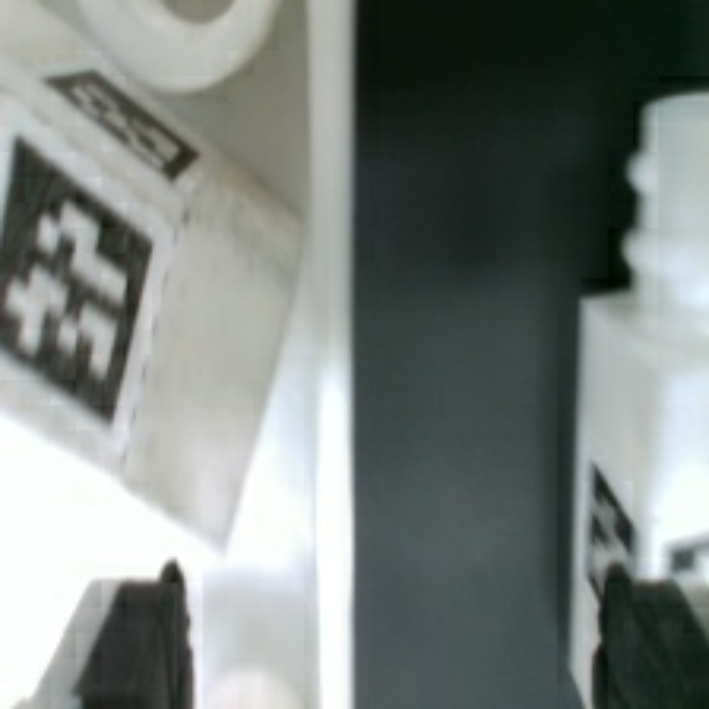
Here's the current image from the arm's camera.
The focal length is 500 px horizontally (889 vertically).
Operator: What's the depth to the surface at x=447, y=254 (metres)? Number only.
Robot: 0.111
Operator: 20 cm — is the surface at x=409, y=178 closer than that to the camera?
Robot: Yes.
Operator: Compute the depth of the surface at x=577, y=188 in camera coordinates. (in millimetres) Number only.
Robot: 111
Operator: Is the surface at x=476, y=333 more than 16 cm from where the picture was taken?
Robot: No.
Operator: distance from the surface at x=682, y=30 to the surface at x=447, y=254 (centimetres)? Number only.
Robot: 5.6
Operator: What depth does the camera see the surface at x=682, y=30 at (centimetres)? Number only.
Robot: 10.6
